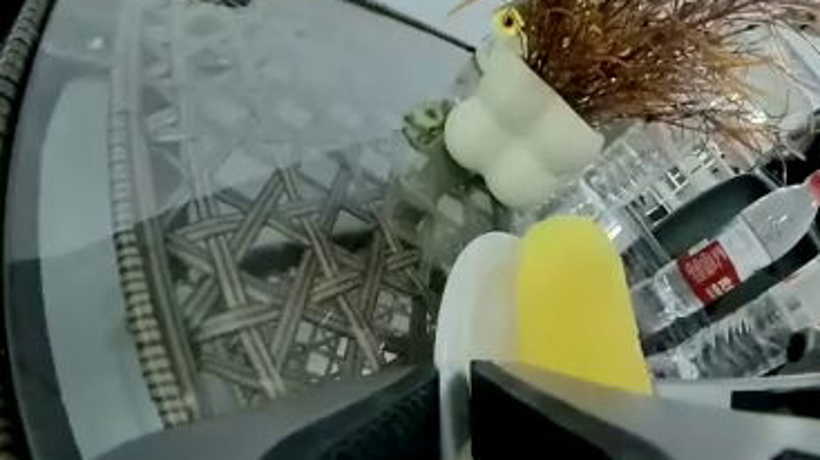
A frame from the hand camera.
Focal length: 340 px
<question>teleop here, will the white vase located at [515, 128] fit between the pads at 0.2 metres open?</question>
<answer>Yes</answer>
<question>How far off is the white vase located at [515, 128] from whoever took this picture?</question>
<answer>I'd estimate 20.4 centimetres.</answer>
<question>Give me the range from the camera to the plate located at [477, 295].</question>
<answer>Somewhere near 12.6 centimetres.</answer>
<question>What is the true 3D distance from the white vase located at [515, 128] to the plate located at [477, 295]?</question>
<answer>11.6 centimetres or so.</answer>
